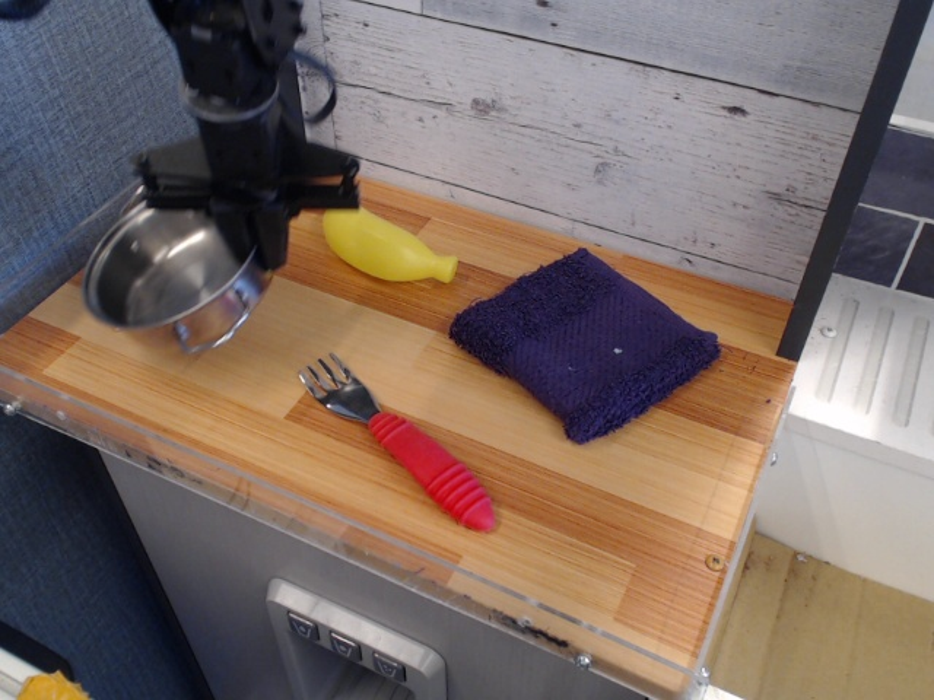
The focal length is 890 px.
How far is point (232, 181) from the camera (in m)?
0.405
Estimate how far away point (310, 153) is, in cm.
41.7
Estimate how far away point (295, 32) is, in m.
0.374
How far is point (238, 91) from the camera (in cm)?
36.1
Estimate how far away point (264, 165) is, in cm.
40.0
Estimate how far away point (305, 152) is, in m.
0.417
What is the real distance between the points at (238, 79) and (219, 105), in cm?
1.7
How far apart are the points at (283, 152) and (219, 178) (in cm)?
3.3
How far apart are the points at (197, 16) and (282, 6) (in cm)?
3.3
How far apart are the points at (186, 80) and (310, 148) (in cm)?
7.0
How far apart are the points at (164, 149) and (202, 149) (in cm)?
1.7
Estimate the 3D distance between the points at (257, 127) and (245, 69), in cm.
3.1
